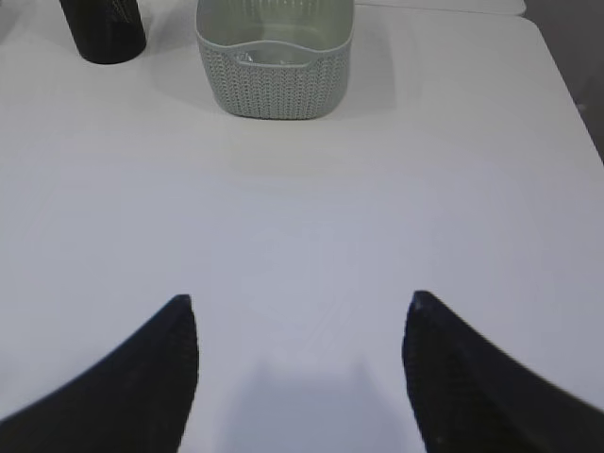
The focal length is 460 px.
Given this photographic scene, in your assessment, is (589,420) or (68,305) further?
(68,305)

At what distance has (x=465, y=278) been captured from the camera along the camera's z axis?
37.9 cm

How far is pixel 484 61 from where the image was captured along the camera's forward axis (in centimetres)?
56.6

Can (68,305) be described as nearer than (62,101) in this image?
Yes

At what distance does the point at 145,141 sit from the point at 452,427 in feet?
1.41

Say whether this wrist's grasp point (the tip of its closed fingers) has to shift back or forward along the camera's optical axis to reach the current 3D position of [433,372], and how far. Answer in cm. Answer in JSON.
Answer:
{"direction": "back", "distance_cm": 2.2}

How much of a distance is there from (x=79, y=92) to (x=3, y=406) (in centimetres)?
32.4

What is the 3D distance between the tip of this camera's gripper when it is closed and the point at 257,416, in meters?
0.22

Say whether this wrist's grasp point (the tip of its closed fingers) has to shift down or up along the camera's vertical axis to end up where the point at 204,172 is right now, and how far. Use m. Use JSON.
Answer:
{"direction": "up", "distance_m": 0.060}

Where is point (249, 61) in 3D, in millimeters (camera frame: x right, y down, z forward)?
(-50, -134, 423)

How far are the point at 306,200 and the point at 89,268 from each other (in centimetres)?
18.9

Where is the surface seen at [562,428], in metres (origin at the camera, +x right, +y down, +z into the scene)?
(0.035, 0.030, 0.064)

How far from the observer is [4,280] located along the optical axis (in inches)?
14.22

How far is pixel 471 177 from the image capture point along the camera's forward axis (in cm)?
44.8

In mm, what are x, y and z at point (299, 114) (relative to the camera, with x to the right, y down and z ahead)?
(-5, -98, 481)

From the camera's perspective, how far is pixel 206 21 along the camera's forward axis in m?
0.47

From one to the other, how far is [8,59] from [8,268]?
0.29 meters

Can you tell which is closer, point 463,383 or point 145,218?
point 463,383

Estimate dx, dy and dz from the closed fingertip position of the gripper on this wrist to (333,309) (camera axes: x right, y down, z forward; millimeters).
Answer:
(24, 52, 236)

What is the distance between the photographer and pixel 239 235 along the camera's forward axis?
0.40m

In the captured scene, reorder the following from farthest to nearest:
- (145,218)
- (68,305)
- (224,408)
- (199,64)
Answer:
(199,64)
(145,218)
(68,305)
(224,408)

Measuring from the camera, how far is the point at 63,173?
16.94 inches

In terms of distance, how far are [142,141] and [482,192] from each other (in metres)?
0.33

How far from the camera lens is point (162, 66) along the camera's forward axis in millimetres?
536

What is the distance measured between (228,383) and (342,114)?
29.9 cm

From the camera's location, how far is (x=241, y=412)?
0.31 m

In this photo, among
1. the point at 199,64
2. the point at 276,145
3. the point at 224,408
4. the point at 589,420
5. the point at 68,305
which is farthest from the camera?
the point at 199,64
